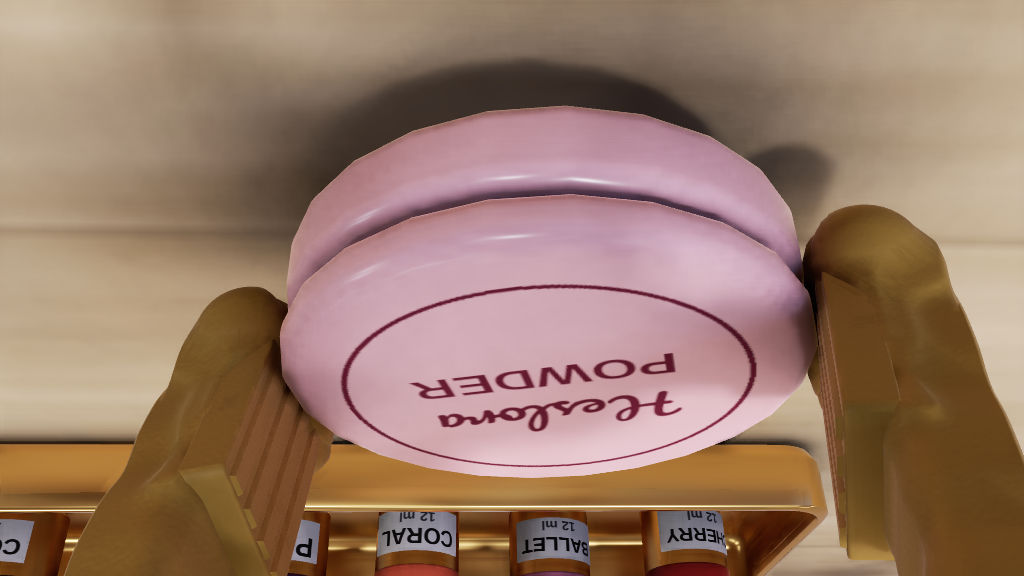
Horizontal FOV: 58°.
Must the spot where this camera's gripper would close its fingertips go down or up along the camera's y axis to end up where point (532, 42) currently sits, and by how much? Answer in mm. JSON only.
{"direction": "up", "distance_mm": 39}

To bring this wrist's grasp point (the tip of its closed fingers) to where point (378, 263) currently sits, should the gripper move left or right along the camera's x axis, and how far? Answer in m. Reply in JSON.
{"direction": "left", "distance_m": 0.020}

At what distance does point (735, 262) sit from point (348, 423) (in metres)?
0.06

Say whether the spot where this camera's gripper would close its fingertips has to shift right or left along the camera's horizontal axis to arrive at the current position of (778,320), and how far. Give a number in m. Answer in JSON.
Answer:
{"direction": "right", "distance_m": 0.026}

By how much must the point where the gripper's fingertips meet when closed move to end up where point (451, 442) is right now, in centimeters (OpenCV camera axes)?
(-1.5, 1.6, 0.5)

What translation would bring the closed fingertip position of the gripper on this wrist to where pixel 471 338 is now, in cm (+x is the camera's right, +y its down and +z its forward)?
(-1.1, -0.1, -2.2)

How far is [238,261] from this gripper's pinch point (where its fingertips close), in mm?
59

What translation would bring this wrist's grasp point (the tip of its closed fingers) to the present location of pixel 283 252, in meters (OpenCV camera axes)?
(-0.044, -0.014, 0.022)

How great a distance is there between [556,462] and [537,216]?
6.3 centimetres

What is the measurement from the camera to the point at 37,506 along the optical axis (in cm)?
21.2

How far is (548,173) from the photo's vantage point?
0.10 meters

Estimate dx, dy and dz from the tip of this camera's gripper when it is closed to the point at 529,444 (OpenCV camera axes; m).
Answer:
(-0.003, 0.016, 0.007)

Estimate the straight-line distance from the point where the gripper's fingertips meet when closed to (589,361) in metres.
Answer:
0.02

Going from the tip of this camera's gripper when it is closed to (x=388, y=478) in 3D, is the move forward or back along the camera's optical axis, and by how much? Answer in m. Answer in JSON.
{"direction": "forward", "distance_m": 0.084}

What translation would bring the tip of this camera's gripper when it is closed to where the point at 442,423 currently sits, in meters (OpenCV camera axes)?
(-0.016, 0.012, -0.002)

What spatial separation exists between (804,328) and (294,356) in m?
0.06

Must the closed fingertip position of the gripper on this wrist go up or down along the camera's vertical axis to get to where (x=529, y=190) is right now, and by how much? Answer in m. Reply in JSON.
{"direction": "up", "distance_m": 0.018}

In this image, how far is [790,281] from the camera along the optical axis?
108mm

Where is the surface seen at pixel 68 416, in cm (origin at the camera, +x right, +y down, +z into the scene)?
(-10.1, 2.9, 21.2)

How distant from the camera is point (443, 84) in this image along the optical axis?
124 millimetres
